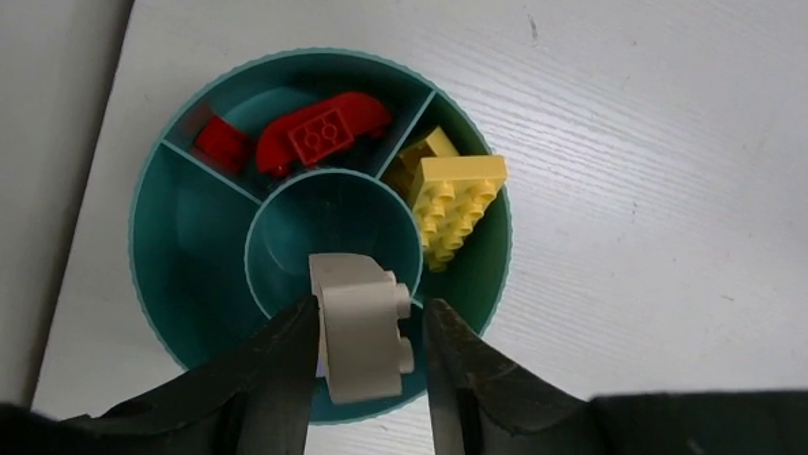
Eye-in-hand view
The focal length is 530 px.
If this image were projected onto a see-through screen, is the teal bowl at 222,240 on the left or right for viewers on the projector's side?

left

Suppose two copies of the teal bowl at 222,240 slid sideways at the same speed in opposite directions. Which way, right or left, is the one that exits the photo last going?

right

